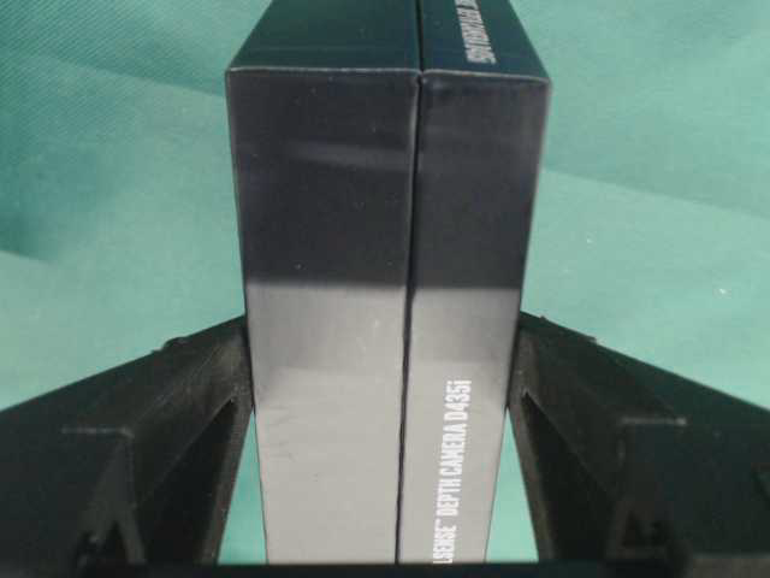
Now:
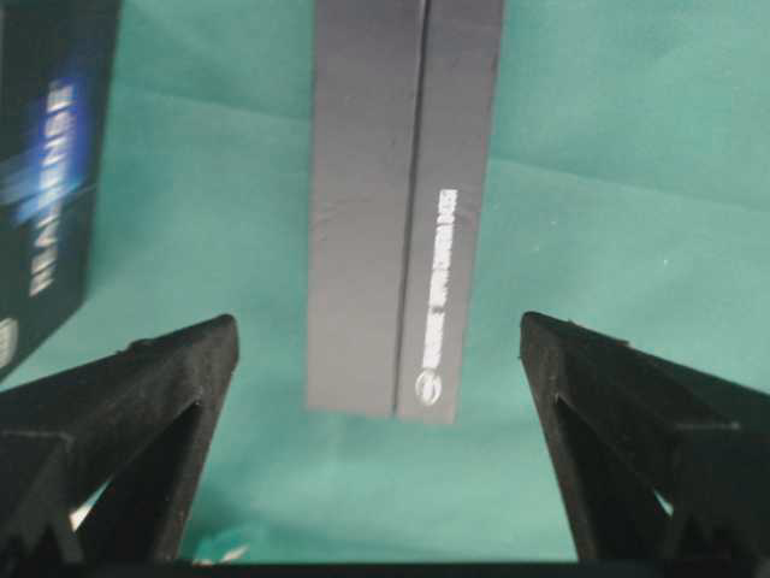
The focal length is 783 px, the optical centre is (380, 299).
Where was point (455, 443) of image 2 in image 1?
hidden
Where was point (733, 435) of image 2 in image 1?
on the gripper
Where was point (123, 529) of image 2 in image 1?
on the gripper
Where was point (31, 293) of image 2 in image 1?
out of view
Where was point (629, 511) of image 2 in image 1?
on the gripper
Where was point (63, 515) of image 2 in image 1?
on the gripper
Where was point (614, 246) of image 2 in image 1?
[660, 269]
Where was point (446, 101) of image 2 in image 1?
hidden
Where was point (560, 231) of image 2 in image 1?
[596, 251]
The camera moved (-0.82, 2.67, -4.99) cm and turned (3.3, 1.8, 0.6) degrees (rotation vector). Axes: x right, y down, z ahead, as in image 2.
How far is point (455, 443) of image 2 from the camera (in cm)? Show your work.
Same point in image 1: hidden, so can't triangulate
Estimated depth ≈ 37.7 cm
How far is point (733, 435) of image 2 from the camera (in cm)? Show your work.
Same point in image 1: it moves with the camera, so can't triangulate
Estimated depth ≈ 9.1 cm
